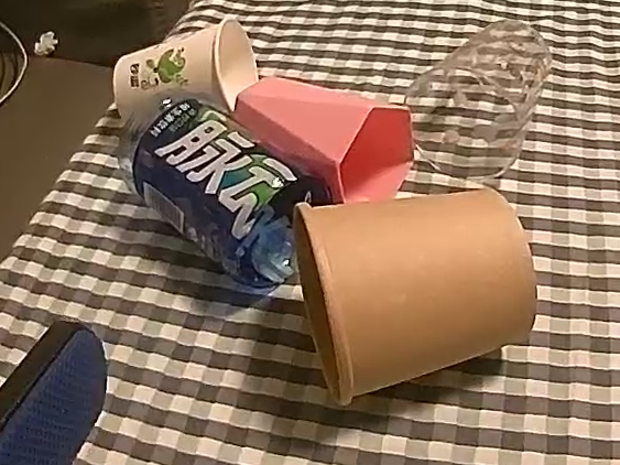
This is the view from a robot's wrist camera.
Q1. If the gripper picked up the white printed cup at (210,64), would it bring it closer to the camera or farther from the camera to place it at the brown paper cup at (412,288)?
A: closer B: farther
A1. A

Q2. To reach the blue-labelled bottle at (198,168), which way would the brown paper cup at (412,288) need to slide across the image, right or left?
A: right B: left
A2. B

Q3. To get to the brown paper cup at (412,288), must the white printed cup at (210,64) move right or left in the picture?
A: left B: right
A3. B

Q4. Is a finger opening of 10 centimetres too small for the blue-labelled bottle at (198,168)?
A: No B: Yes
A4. A

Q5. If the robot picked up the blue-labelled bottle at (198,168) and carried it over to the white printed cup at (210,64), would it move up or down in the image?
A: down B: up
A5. B

